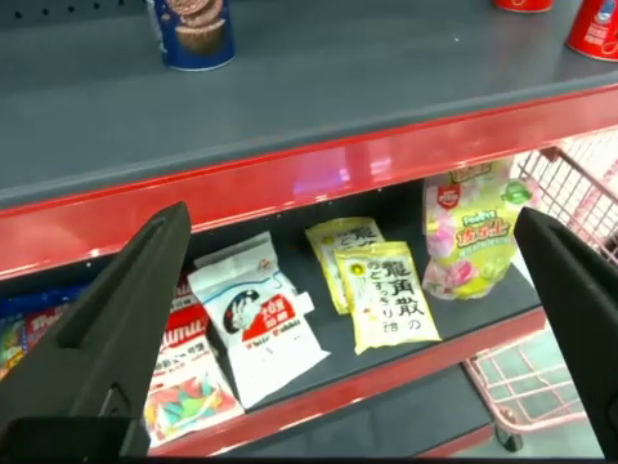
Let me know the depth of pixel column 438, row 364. 65.4 centimeters
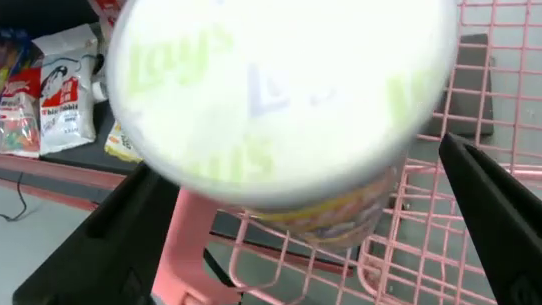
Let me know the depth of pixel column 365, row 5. 6.2 centimeters
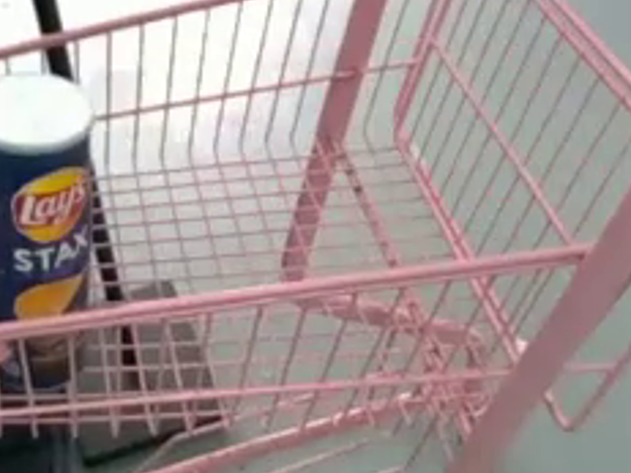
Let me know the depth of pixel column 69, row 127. 47.9 centimeters
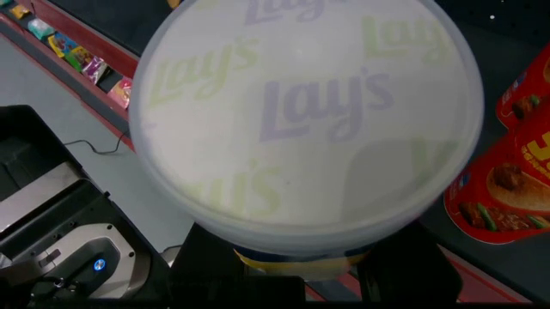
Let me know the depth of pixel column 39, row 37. 107.5 centimeters
